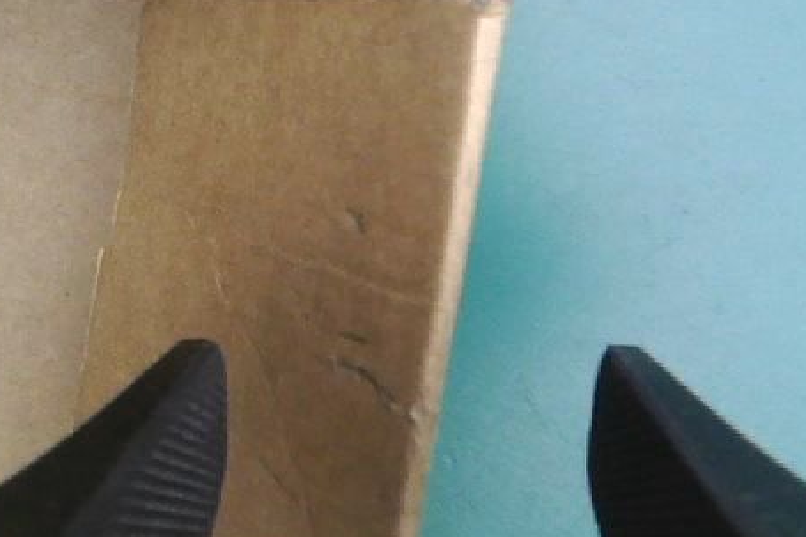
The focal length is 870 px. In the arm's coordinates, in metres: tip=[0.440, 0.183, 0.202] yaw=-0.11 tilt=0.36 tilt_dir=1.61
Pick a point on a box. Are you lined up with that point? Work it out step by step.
Box: pixel (162, 93)
Going straight down, the gripper lands at: (425, 291)
Offset right in the picture ≈ -0.063 m
Offset up in the picture ≈ 0.049 m
Picture right, in the arm's axes = (cos(yaw), sin(yaw)) = (cos(-0.11), sin(-0.11)) = (0.994, -0.110)
Picture up, in the arm's axes = (-sin(yaw), cos(yaw)) = (0.110, 0.994)
Move = offset right × picture right + offset up × picture up = -0.063 × (0.994, -0.110) + 0.049 × (0.110, 0.994) = (-0.057, 0.056) m
Target = tip + move = (0.440, 0.183) + (-0.057, 0.056) = (0.383, 0.239) m
Length of the move = √((-0.057)² + 0.056²) = 0.080 m
Lined up (within 0.02 m)? 0.080 ≥ 0.02, so no
